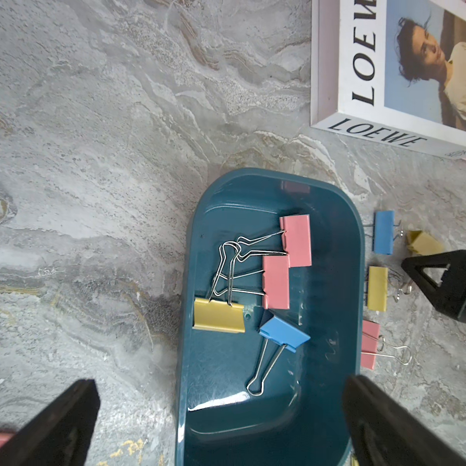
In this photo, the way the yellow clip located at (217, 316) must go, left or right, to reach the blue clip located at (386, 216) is right.
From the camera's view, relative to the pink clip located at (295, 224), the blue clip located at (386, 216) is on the right.
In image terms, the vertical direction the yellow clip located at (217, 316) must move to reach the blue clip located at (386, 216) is up.
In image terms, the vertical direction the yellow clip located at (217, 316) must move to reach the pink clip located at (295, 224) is up.
